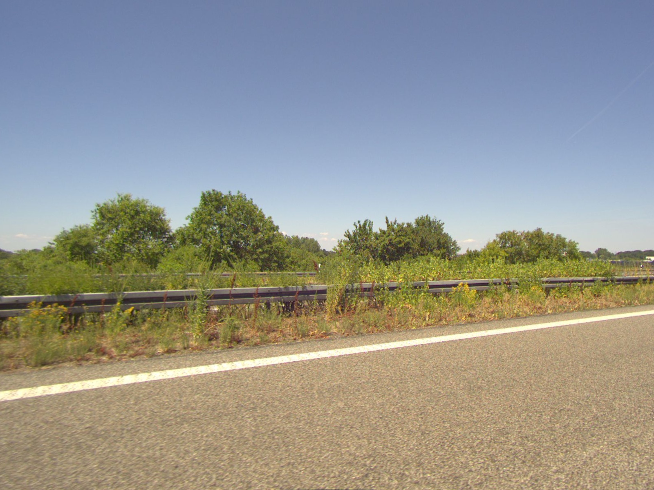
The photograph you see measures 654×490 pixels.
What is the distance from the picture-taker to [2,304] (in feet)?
19.8

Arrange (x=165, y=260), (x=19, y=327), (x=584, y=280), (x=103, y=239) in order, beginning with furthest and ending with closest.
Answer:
(x=103, y=239), (x=165, y=260), (x=584, y=280), (x=19, y=327)

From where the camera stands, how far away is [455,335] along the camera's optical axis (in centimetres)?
693

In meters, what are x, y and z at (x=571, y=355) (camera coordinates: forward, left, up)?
(5.76, -3.55, -1.55)

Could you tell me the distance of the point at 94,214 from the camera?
33.2 metres

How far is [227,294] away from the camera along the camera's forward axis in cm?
745

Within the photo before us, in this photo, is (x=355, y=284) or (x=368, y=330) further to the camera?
(x=355, y=284)

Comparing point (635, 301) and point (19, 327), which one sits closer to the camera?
point (19, 327)

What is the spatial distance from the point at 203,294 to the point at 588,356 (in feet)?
20.9

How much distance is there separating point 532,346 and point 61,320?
23.6ft

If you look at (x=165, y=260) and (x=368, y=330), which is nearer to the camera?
(x=368, y=330)

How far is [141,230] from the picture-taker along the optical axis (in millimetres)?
32881

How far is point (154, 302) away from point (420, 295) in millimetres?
5932

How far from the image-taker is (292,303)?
28.5 feet

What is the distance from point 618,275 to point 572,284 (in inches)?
121

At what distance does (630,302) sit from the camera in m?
11.8

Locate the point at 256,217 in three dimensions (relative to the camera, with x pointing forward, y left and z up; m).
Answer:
(35.80, 6.23, 2.30)

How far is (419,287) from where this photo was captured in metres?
10.1

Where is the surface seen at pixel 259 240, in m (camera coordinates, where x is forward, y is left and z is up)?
(33.29, 5.53, 0.35)

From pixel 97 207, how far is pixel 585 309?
3434cm

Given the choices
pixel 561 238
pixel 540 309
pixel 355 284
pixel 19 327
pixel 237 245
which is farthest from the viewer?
pixel 561 238

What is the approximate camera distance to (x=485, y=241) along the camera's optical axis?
50277 millimetres

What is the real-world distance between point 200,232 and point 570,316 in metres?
28.8
